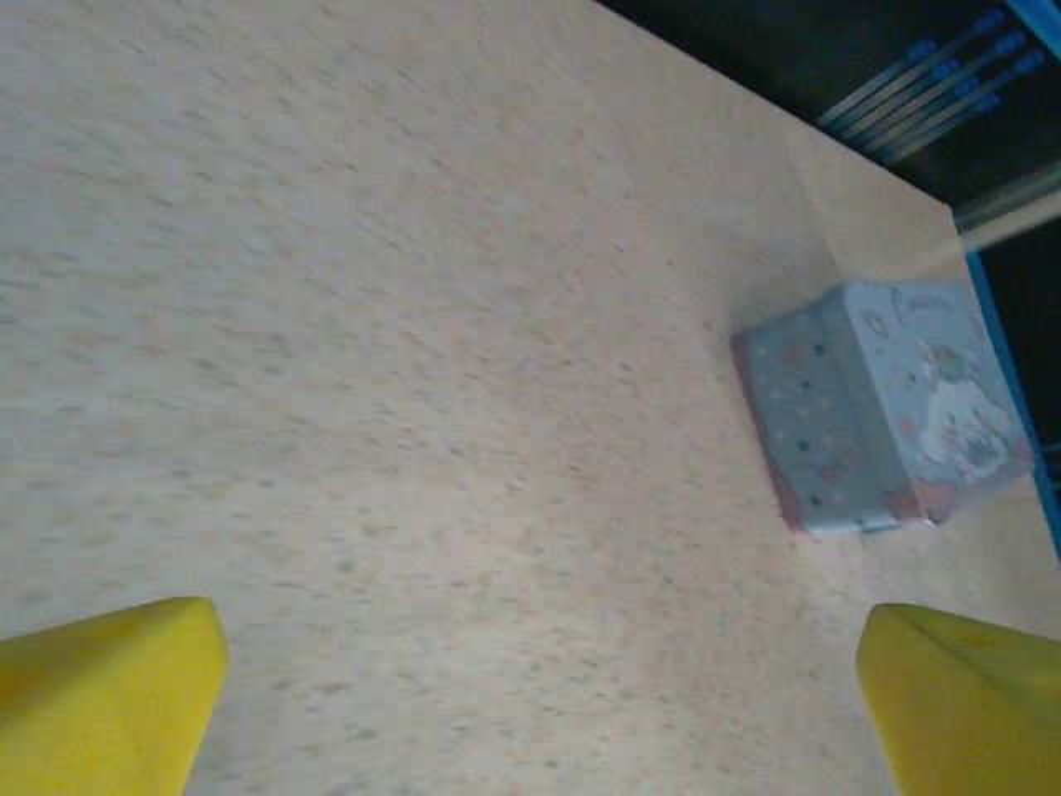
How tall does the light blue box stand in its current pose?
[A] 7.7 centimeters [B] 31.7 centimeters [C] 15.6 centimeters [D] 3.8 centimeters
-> A
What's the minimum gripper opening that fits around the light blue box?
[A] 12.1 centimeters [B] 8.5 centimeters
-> A
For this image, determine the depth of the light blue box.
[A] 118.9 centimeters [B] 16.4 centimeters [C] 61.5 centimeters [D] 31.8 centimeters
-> D
